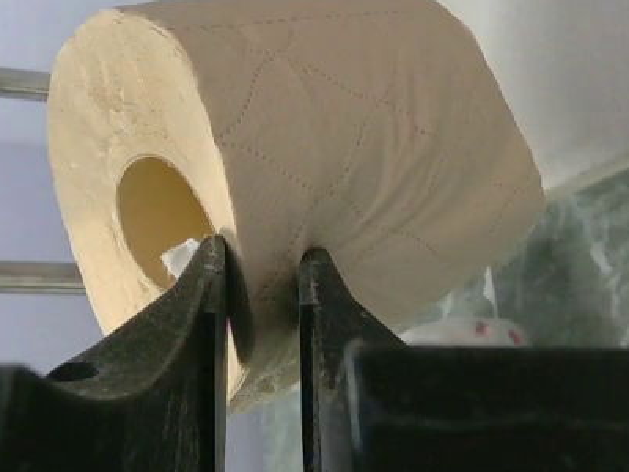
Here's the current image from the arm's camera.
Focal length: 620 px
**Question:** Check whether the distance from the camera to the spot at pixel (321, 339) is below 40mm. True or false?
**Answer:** False

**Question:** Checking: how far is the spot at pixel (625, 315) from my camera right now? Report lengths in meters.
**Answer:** 0.310m

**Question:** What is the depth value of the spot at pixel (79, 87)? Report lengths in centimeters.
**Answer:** 16.0cm

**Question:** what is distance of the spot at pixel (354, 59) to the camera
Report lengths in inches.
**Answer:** 5.4in

